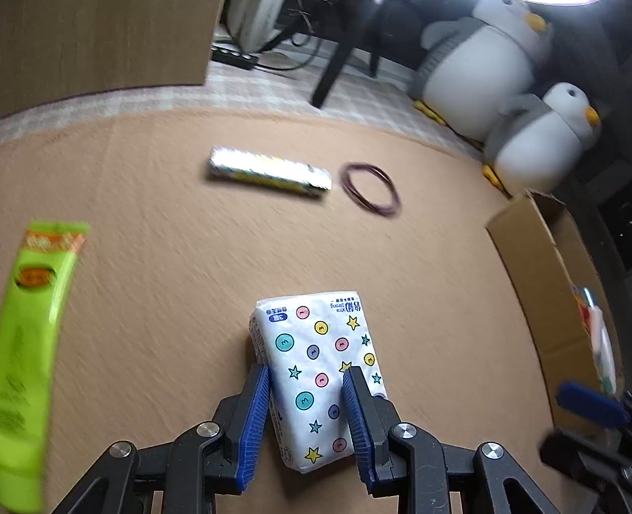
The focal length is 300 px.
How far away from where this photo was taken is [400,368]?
6.54 inches

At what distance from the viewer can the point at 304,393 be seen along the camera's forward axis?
0.365 ft

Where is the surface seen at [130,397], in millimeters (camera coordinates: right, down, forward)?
(-86, 62, 106)

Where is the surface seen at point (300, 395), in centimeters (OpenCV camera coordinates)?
(-0.6, 5.6, 11.0)

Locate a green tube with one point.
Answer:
[32, 357]

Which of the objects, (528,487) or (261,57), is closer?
(528,487)

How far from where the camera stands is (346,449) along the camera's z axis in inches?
4.24

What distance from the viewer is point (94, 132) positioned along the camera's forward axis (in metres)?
0.170

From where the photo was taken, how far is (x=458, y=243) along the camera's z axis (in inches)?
9.87

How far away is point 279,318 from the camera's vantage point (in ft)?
0.403

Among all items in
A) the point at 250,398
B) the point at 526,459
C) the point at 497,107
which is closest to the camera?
the point at 250,398

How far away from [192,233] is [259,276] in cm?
4.7

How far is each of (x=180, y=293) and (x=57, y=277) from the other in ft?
0.234

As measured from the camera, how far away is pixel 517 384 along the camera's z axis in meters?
0.201

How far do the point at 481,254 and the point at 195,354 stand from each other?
0.262 meters

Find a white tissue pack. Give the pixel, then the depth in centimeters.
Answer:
[319,367], 11.9 centimeters

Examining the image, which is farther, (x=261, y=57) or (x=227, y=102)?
(x=261, y=57)

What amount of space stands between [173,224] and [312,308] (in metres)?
0.095

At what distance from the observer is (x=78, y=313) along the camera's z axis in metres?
0.114
